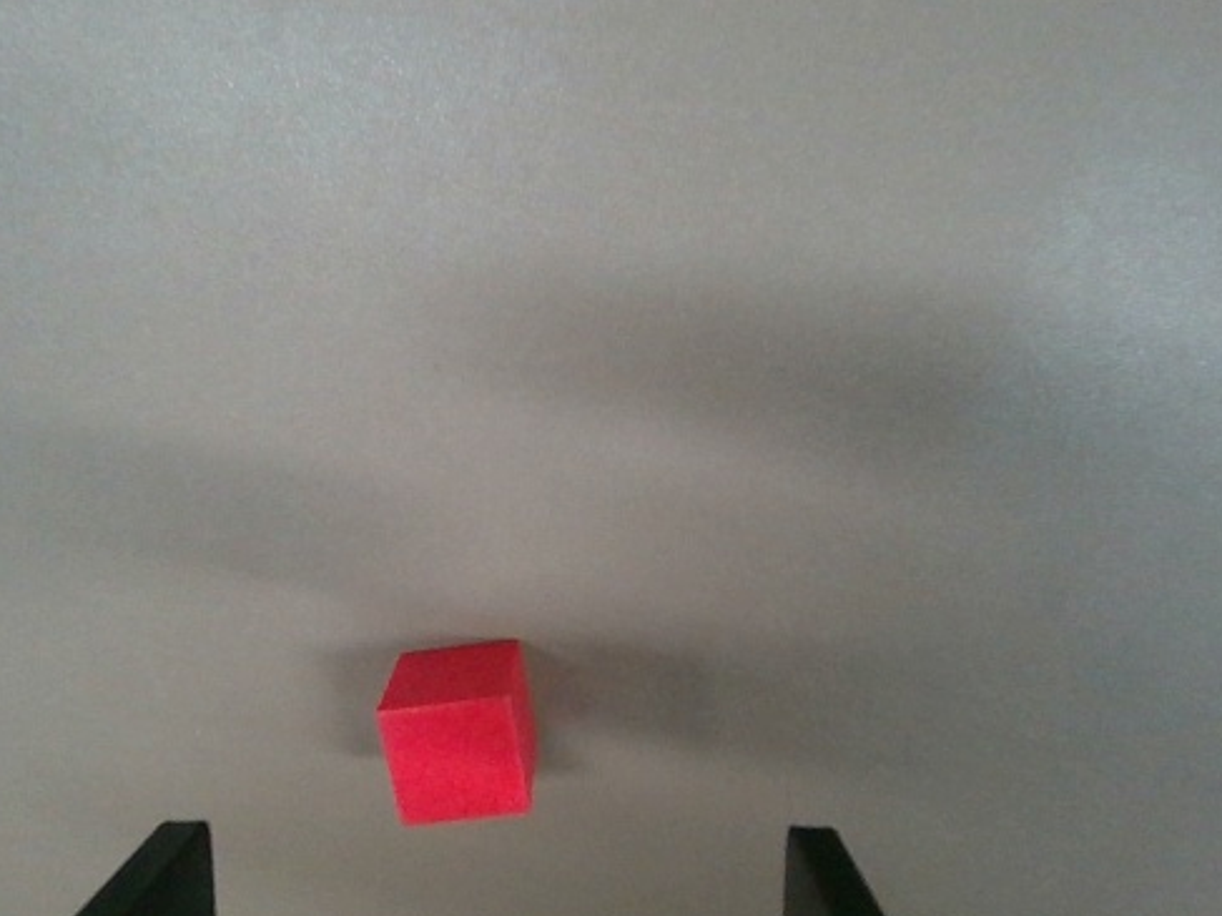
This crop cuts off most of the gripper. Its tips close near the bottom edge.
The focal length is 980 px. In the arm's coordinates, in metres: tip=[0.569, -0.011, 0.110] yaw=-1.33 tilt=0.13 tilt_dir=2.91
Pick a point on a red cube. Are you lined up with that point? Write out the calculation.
Red cube: pixel (457, 708)
Where the gripper would land: (547, 665)
Gap right in the picture ≈ -0.019 m
Gap up in the picture ≈ 0.003 m
Picture right, in the arm's axes = (cos(yaw), sin(yaw)) = (cos(-1.33), sin(-1.33)) = (0.238, -0.971)
Picture up, in the arm's axes = (-sin(yaw), cos(yaw)) = (0.971, 0.238)
Move = gap right × picture right + gap up × picture up = -0.019 × (0.238, -0.971) + 0.003 × (0.971, 0.238) = (-0.002, 0.019) m
Goal = tip + move = (0.569, -0.011) + (-0.002, 0.019) = (0.567, 0.008) m
Length of the move = √((-0.002)² + 0.019²) = 0.019 m
Lined up (within 0.02 m)? 0.019 < 0.02, so yes
